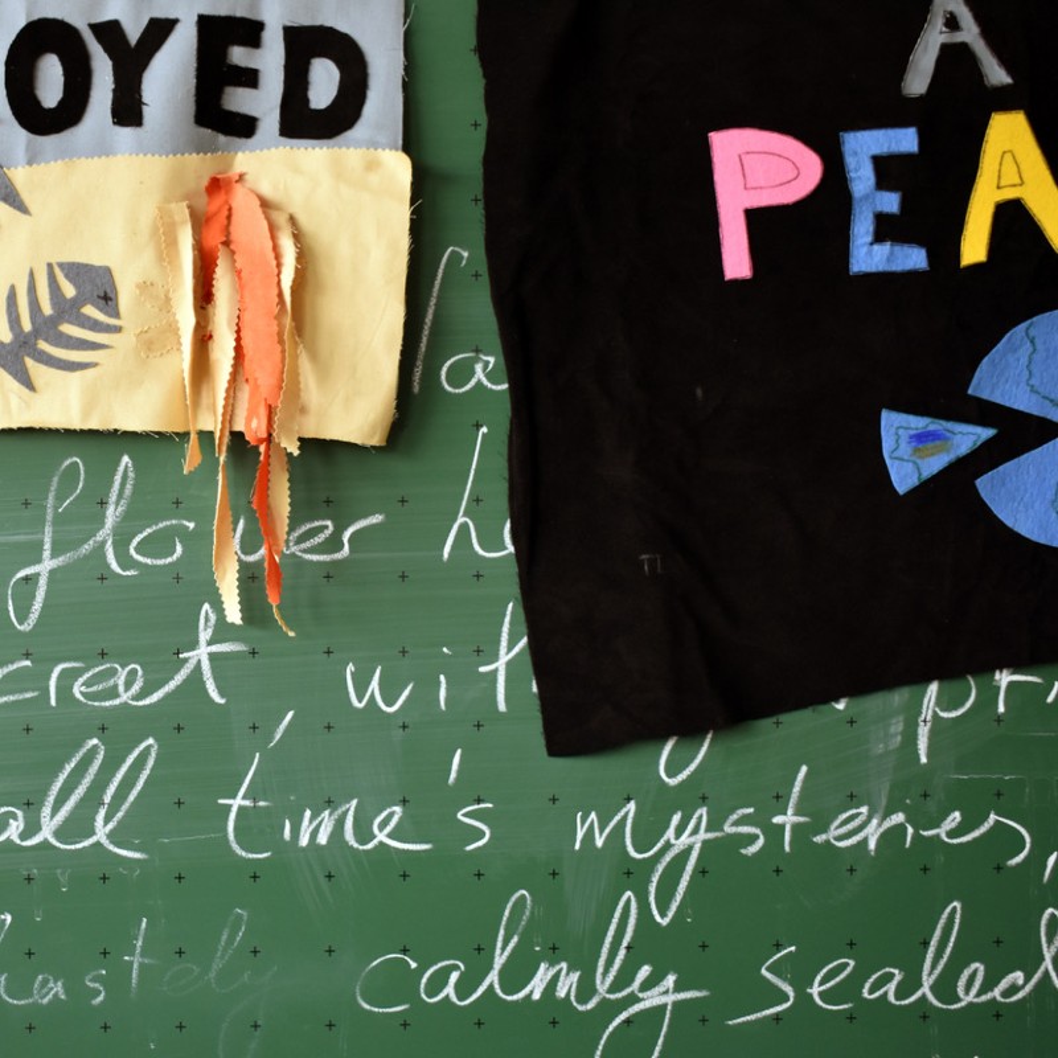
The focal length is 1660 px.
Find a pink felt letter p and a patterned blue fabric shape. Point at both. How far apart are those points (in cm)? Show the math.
Pink felt letter p: pixel (755, 184), depth ≈ 109.0 cm
Patterned blue fabric shape: pixel (925, 446), depth ≈ 110.9 cm
Gap in the image plane ≈ 20.6 cm
Depth gap = 110.9 − 109.0 = 1.9 cm
Total distance = √(gap in the image plane² + depth gap²) = √(20.6² + 1.9²) = 20.7 cm
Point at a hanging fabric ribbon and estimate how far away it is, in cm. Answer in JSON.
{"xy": [238, 356], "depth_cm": 106.8}
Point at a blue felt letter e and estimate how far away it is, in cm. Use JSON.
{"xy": [877, 201], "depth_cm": 109.8}
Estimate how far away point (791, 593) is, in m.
1.11
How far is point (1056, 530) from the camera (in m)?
1.12
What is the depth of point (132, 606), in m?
1.09
